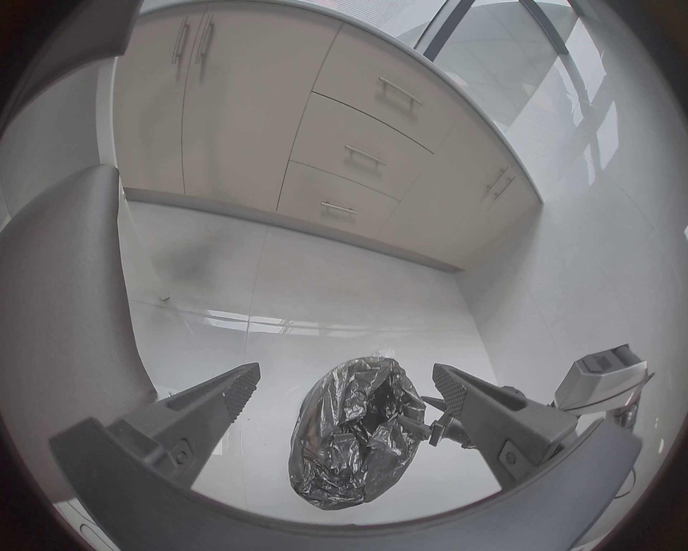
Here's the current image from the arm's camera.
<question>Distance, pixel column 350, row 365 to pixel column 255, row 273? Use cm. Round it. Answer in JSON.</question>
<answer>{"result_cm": 48}</answer>
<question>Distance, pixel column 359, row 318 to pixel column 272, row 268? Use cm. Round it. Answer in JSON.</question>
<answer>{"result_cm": 38}</answer>
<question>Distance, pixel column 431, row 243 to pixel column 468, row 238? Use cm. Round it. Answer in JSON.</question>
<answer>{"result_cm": 24}</answer>
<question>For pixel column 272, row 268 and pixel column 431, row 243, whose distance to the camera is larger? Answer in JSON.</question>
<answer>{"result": "pixel column 431, row 243"}</answer>
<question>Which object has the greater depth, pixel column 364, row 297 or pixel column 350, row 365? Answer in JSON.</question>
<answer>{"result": "pixel column 364, row 297"}</answer>
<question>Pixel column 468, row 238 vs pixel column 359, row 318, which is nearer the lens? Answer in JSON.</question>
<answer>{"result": "pixel column 359, row 318"}</answer>
